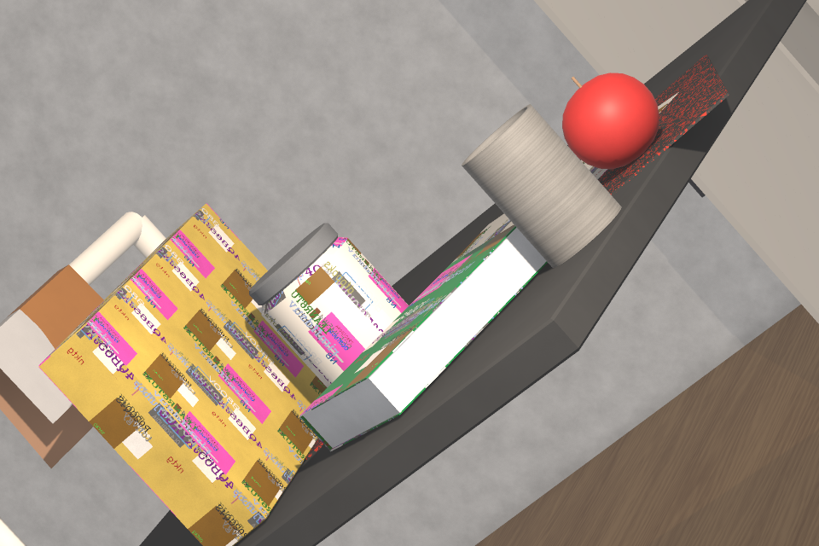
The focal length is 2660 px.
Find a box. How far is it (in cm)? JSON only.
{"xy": [194, 382], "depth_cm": 194.7}
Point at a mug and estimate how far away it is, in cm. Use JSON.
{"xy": [542, 186], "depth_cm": 185.2}
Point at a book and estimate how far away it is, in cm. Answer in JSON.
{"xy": [423, 339], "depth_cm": 185.6}
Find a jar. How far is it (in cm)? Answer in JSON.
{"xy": [327, 302], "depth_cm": 200.2}
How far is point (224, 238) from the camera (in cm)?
215.5
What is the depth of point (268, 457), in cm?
196.1
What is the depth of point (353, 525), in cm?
565.8
